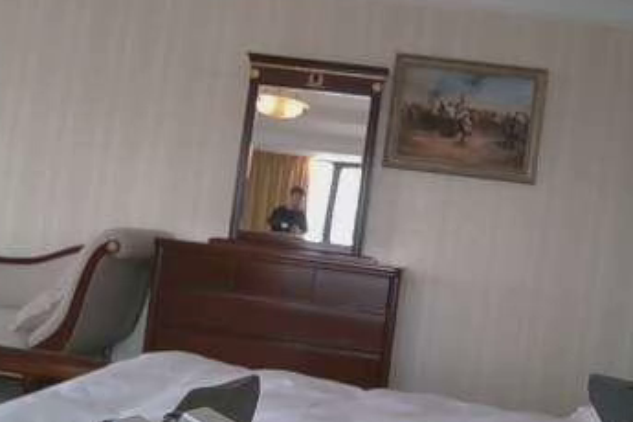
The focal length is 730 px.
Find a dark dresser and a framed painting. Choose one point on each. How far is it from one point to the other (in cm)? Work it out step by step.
Dark dresser: pixel (250, 305), depth ~ 327.9 cm
Framed painting: pixel (466, 118), depth ~ 371.2 cm
Gap across the image ~ 137.3 cm
Depth gap = 371.2 - 327.9 = 43.3 cm
Distance = sqrt(gap across the image**2 + depth gap**2) = sqrt(137.3**2 + 43.3**2) = 144.0 cm
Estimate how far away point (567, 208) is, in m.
3.680
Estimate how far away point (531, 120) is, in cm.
369.9
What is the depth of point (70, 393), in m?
1.327
